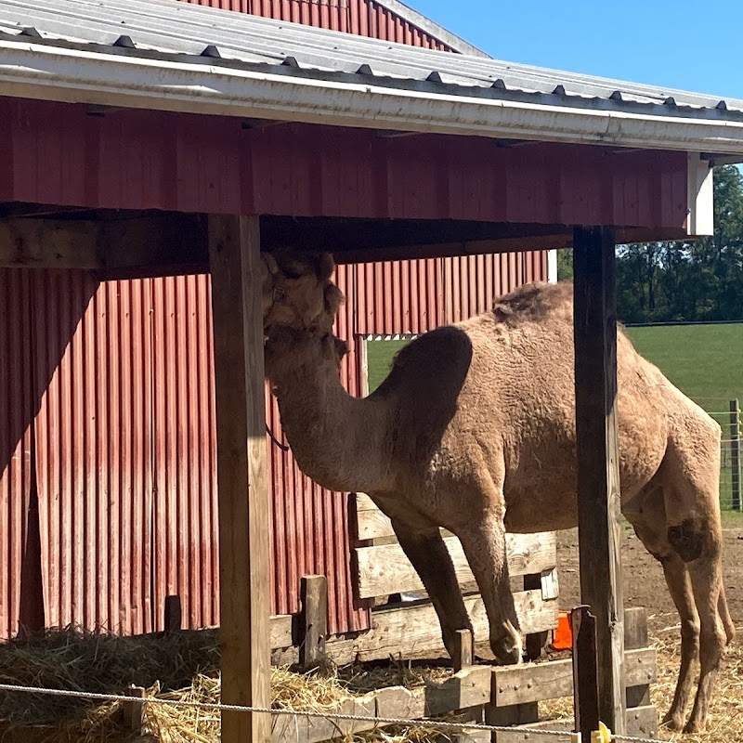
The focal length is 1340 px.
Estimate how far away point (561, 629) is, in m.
10.195
